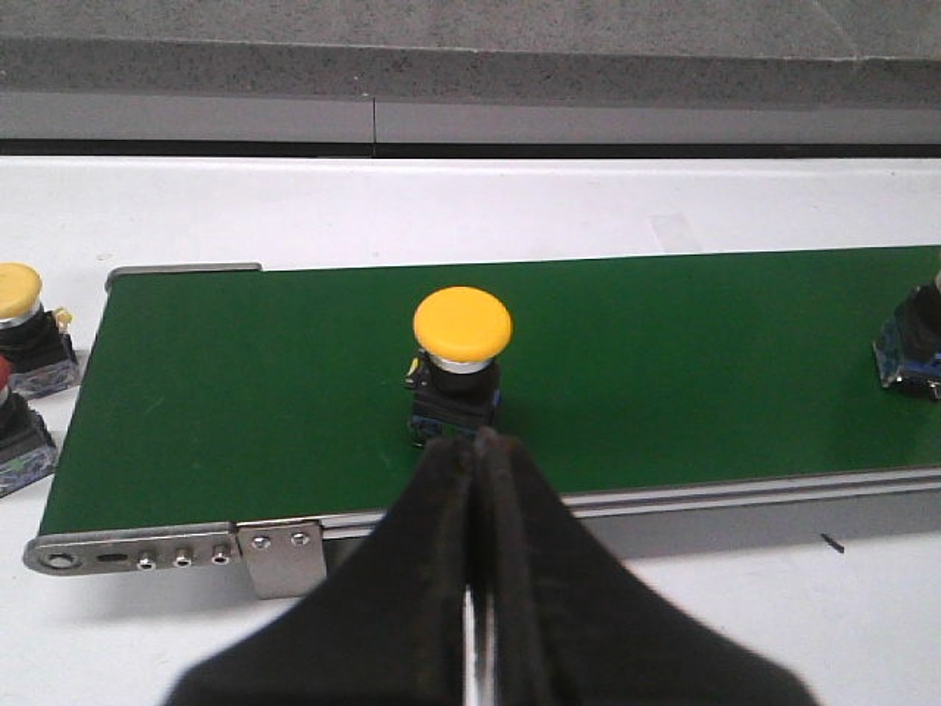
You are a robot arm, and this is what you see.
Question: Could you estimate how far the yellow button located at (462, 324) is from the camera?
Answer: Around 0.281m.

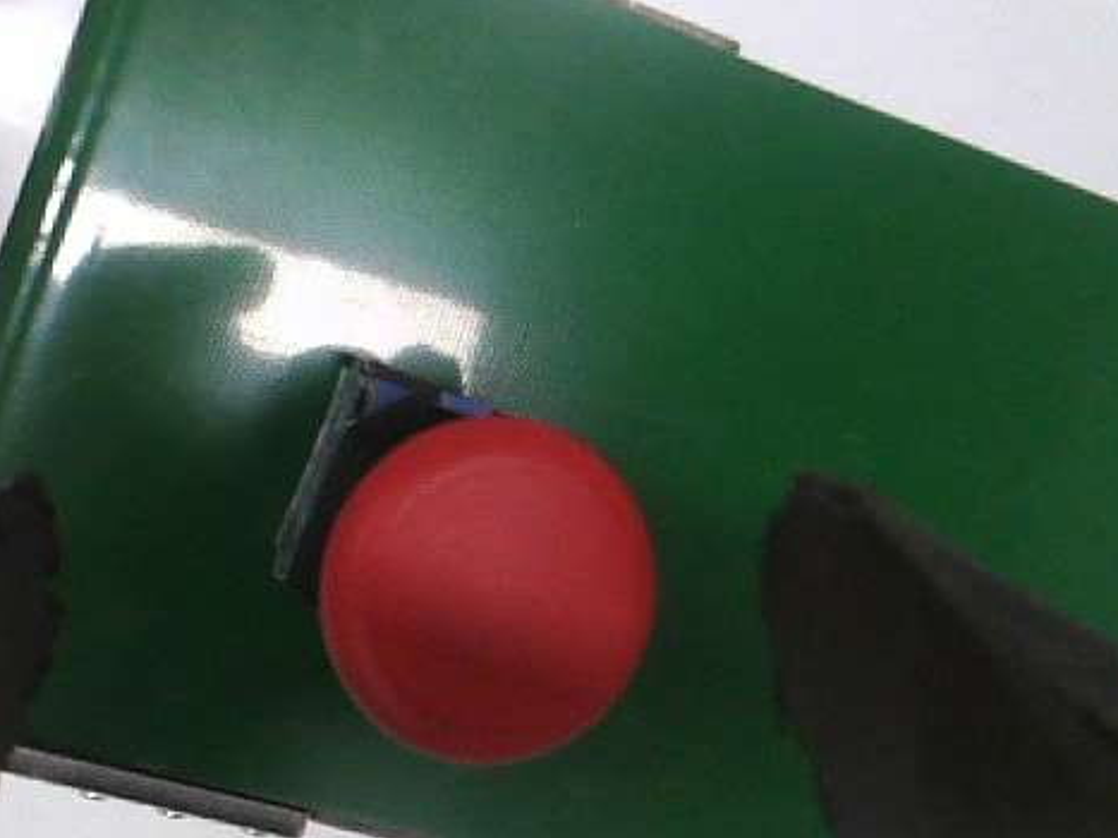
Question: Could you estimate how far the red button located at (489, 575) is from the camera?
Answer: Around 0.136m.

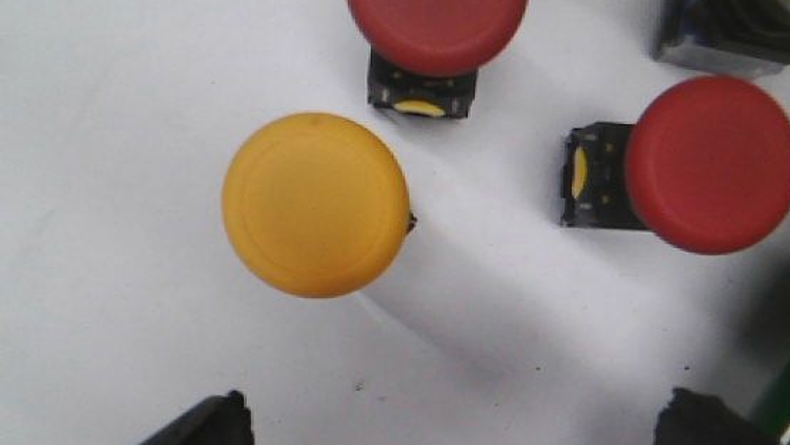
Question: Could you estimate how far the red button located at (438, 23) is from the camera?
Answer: Around 0.143m.

